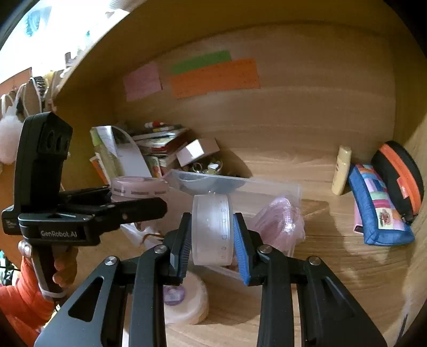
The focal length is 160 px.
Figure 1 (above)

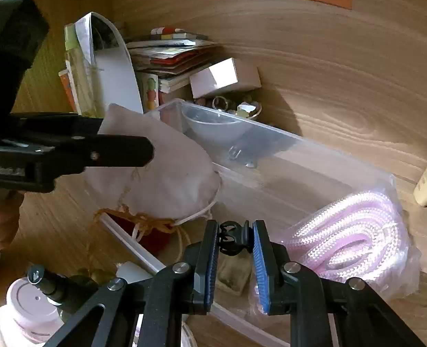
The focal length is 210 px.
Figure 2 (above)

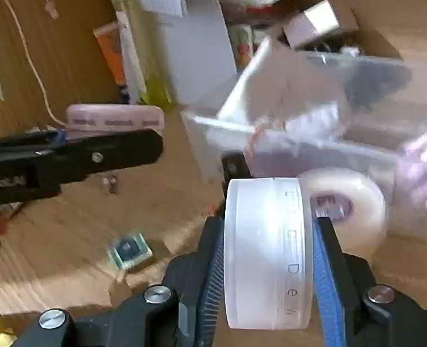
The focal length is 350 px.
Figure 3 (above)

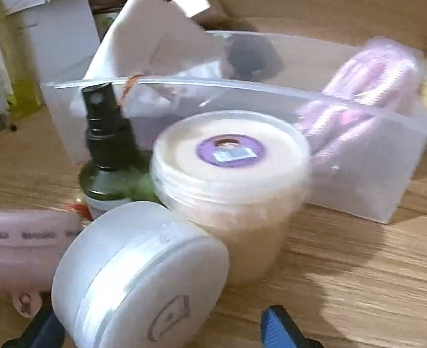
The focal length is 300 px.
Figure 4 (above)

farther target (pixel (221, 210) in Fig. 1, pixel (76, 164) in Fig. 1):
pixel (76, 164) in Fig. 1
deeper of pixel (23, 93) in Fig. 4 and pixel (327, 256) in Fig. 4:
pixel (23, 93) in Fig. 4
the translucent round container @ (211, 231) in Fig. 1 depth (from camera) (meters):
0.119
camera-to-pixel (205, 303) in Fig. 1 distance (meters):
0.129
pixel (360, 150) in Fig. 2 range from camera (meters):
0.254
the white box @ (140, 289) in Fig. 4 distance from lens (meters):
0.077
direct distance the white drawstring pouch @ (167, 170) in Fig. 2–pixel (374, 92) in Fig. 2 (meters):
0.261
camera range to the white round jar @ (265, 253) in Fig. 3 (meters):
0.117
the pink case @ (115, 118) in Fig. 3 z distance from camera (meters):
0.192
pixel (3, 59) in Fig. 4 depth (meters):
0.309
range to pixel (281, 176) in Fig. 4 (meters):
0.112
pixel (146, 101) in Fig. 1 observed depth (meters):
0.405
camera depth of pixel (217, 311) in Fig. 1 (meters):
0.159
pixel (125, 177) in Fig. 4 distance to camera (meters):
0.131
